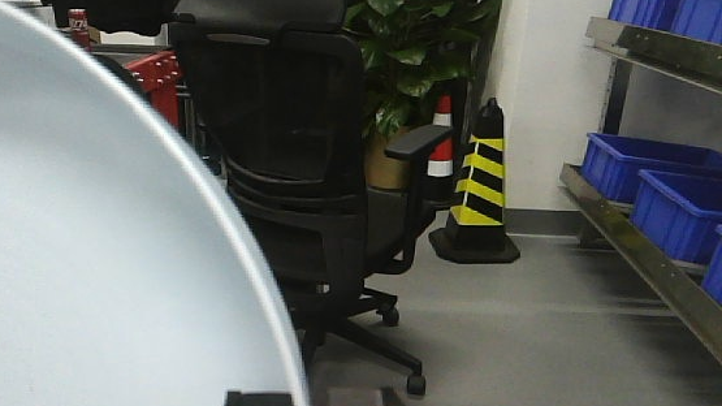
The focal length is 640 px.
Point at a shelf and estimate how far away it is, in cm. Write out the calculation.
Pixel: (651, 273)
Endpoints: (635, 271), (658, 249)
Size in pixels = sqrt((658 - 635)^2 + (271 - 249)^2) = 32 px
Actual size ≈ 9.4 cm
Depth = focal length * actual size / size in pixels = 640 * 9.4 / 32 = 188.0 cm
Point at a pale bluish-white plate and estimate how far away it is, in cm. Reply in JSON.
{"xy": [47, 320], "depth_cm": 16.6}
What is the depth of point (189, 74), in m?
1.492
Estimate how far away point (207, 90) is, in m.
1.491
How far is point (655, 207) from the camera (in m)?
1.874
